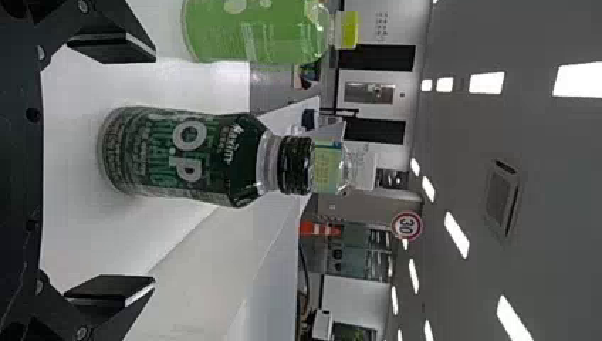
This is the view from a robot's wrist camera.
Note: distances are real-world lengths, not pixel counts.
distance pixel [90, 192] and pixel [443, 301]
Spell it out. Six hundred thirty-four centimetres
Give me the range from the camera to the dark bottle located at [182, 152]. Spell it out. Eighteen centimetres
